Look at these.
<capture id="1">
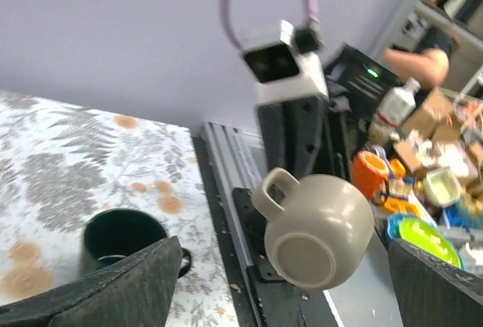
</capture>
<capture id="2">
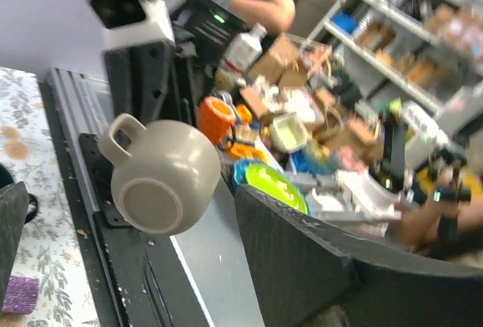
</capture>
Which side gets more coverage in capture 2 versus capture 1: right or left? right
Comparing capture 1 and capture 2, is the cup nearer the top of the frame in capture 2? yes
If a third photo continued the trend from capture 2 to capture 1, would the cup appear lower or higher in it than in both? lower
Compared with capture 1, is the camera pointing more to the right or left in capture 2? right
